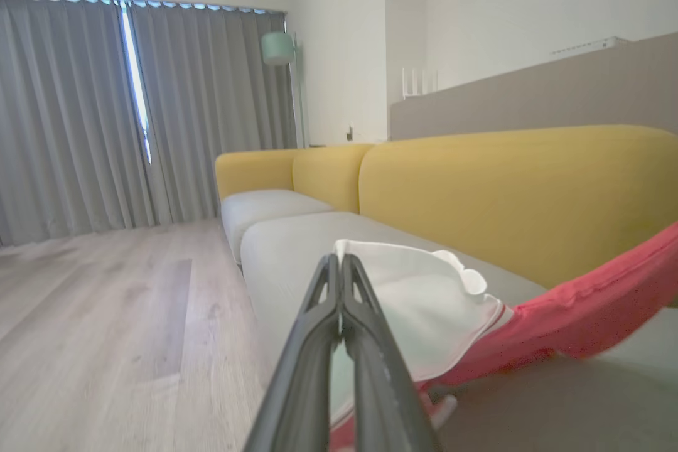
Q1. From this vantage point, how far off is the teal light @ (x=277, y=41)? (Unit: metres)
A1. 2.66 m

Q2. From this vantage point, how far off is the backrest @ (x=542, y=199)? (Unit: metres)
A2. 0.69 m

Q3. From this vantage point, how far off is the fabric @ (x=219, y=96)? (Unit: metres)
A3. 3.04 m

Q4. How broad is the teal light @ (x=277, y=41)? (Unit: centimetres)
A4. 28 cm

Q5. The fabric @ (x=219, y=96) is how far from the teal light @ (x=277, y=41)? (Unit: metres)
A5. 0.82 m

